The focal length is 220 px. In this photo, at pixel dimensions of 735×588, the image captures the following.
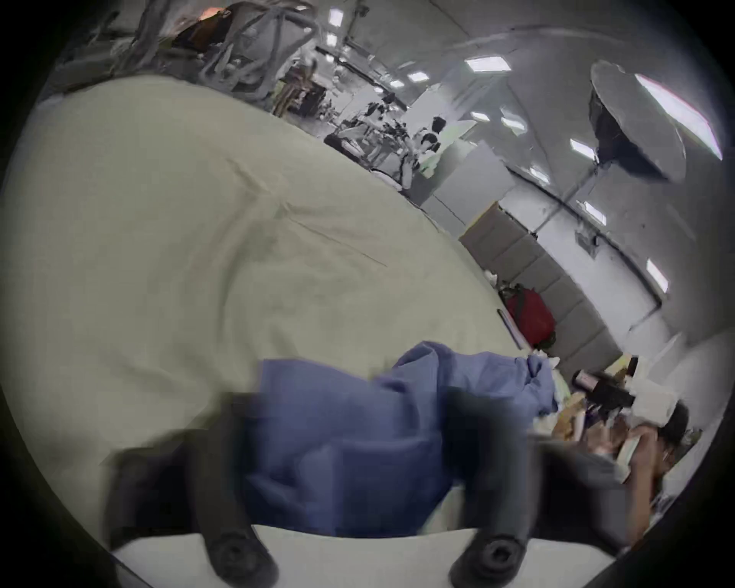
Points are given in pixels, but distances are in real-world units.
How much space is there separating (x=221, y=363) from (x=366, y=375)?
9.5cm

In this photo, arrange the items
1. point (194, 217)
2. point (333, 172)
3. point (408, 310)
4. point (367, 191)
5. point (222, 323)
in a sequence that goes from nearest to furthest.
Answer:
point (222, 323) < point (194, 217) < point (408, 310) < point (333, 172) < point (367, 191)

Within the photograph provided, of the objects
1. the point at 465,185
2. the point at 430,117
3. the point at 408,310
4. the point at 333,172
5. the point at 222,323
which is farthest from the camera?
the point at 430,117

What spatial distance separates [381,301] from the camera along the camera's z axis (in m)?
0.224

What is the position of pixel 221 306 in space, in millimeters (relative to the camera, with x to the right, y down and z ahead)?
(-85, 7, 108)

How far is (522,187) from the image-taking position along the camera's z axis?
5.849 m

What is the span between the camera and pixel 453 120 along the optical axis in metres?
4.277

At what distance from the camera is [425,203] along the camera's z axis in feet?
10.165

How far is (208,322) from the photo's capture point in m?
0.097

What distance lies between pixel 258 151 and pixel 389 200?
45.6 cm

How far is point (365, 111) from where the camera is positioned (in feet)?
9.084

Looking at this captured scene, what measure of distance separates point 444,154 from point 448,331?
159.41 inches

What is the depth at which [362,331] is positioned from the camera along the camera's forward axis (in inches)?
6.87

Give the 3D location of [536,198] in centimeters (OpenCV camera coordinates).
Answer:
(560.9, -321.6, 541.1)

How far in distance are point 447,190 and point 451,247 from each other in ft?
8.619

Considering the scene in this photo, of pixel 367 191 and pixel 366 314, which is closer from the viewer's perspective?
pixel 366 314

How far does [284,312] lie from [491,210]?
1.405 metres

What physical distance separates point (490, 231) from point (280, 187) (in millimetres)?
1228

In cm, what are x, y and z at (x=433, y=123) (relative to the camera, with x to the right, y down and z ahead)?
(89.9, -236.3, 231.6)

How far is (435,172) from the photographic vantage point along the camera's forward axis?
313.3 cm

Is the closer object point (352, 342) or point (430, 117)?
point (352, 342)

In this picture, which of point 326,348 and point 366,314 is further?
point 366,314

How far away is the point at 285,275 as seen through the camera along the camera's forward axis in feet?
0.523
